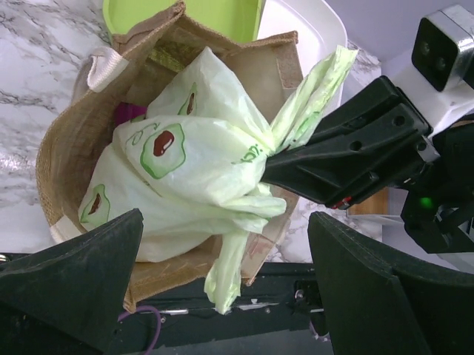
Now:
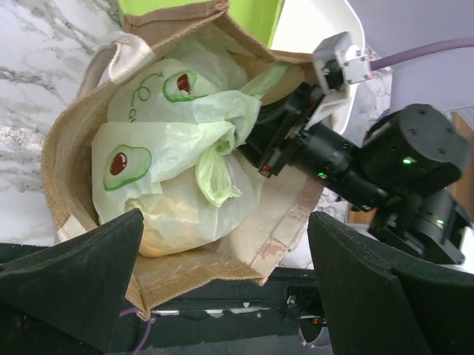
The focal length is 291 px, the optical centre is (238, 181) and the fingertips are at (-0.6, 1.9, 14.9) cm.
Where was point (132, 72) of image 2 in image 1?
[109, 79]
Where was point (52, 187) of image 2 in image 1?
[47, 189]
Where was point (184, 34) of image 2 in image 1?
[150, 39]
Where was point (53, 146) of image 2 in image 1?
[48, 152]
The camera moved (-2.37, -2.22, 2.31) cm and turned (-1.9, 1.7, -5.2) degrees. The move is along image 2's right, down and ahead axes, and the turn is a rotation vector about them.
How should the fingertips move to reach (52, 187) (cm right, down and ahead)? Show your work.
In image 1: (47, 189)
Lens distortion: small
Corrected for the turn = (47, 189) rotated by (1.9, -1.7, 5.2) degrees = (35, 161)
Shift in y = 161 - 187 = -26 px
Pixels from centre = 161 - 181 = -20 px
Depth = (focal length * move down - pixels from centre * move ahead) / shift = (291 * (-2.22) - (-20) * 2.31) / (-26) = (-646.02 - (-46.2)) / (-26) = -599.82 / (-26) = 23.1 cm
Right of the camera: about -15.0 cm
Down from the camera: about 0.5 cm
Offset = (right, down, depth) - fingertips = (-15.0, 0.5, 23.1) - (-0.6, 1.9, 14.9) = (-14.4, -1.4, 8.2) cm
Would the fingertips close on that exact spot? no
